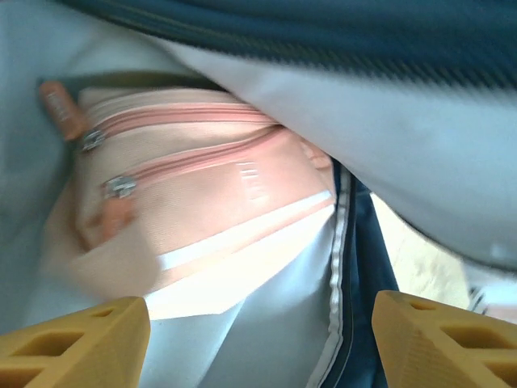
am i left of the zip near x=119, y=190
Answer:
No
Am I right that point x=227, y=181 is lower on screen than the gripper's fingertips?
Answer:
No.
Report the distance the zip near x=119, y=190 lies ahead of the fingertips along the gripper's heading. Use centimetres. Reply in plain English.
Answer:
Looking down the gripper's axis, the fingertips are behind the zip near x=119, y=190 by 6.6 cm.
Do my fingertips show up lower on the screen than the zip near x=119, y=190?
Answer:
Yes.
